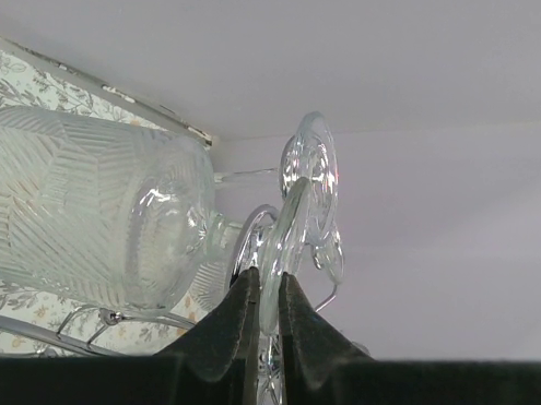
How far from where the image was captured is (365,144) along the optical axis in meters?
0.88

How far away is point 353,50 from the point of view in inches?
21.00

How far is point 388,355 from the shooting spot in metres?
0.80

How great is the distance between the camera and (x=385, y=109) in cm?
74.6

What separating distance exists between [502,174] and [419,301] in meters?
0.28

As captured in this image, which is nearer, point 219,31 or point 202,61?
point 219,31

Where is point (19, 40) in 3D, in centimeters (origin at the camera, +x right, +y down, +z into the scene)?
(-27.6, -17.7, 47.9)

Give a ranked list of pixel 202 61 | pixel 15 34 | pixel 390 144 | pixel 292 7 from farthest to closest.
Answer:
pixel 390 144, pixel 202 61, pixel 15 34, pixel 292 7

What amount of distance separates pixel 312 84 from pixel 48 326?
47.4 centimetres

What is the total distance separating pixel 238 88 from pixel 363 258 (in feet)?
1.33

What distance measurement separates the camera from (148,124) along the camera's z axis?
2.287 ft

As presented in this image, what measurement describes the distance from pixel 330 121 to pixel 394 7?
38.7 centimetres

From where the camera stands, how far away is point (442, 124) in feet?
2.68

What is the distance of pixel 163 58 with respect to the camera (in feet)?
1.81

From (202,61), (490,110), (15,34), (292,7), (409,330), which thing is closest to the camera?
(292,7)

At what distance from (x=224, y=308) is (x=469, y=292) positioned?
767mm

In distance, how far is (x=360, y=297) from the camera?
32.67 inches

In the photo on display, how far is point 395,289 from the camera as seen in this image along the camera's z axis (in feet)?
2.65

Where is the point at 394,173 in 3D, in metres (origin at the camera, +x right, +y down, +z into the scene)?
(0.243, -0.057, 0.848)

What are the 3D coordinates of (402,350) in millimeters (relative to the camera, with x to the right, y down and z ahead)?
(249, 280, 787)

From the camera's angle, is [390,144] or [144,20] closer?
[144,20]

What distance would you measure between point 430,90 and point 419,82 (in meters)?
0.04

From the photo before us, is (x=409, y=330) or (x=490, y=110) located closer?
(x=490, y=110)
